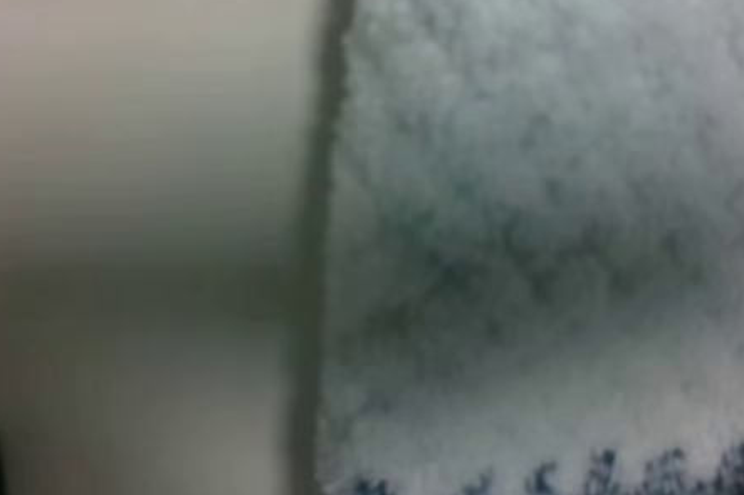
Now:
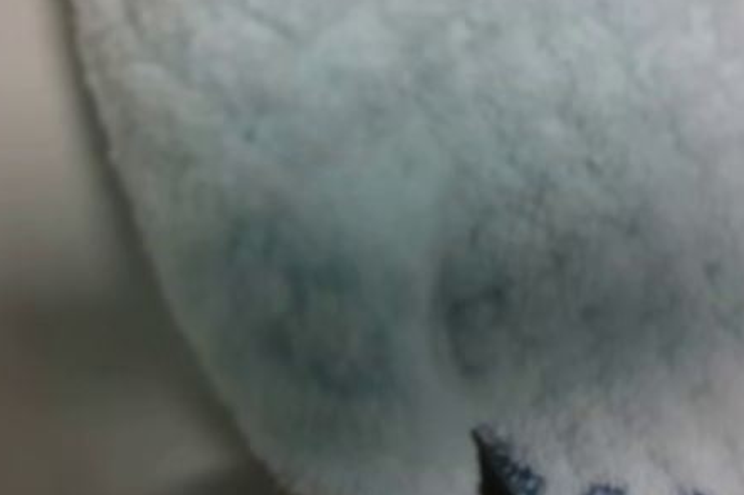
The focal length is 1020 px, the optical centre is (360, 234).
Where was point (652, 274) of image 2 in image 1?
out of view
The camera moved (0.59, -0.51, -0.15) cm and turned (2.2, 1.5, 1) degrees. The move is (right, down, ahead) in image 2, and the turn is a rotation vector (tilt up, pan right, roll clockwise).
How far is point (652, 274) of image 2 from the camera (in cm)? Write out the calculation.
In image 1: out of view, so can't triangulate
Depth by eye ≈ 11.0 cm
